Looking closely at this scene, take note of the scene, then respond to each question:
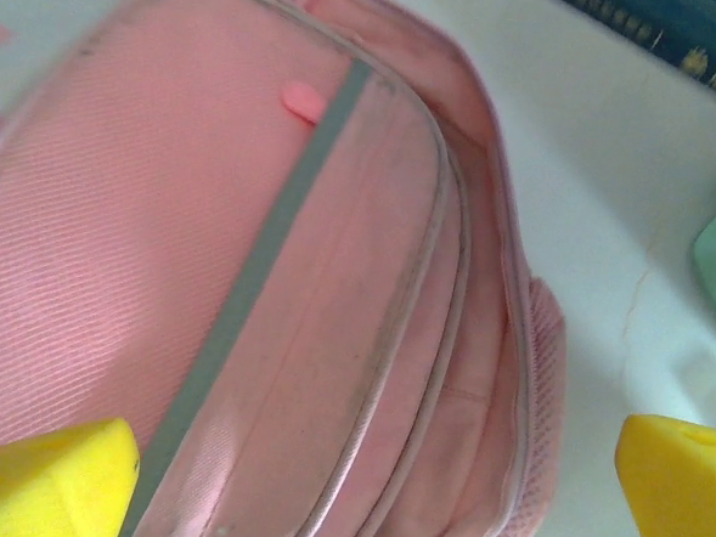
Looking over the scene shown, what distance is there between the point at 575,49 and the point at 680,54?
0.118 metres

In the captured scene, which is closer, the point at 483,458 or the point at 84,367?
the point at 84,367

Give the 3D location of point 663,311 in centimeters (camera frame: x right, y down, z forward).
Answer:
(21.1, 3.0, 32.3)

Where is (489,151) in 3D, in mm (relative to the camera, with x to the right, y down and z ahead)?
(62, -55, 224)

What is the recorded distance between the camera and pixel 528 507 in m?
0.191

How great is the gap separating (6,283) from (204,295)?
0.058 m

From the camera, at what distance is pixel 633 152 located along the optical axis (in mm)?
366

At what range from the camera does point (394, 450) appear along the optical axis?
0.178 metres

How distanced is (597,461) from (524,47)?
0.978 ft

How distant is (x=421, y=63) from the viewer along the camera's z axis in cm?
24.2

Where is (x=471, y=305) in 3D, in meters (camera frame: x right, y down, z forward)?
(0.050, 0.016, 0.211)

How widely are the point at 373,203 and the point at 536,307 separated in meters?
0.095

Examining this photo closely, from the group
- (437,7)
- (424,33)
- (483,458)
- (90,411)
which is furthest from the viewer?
(437,7)

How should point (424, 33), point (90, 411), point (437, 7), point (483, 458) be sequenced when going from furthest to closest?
point (437, 7) > point (424, 33) > point (483, 458) > point (90, 411)

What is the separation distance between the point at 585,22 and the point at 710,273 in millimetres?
231

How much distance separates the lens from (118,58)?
0.183 metres

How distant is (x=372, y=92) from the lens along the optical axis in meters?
0.204

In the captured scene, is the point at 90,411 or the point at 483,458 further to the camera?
the point at 483,458

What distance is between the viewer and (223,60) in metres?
0.197

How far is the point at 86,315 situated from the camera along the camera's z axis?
0.153 m

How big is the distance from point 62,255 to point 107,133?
0.157 feet

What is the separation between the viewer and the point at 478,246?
0.710 feet

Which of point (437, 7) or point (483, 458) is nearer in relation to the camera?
point (483, 458)
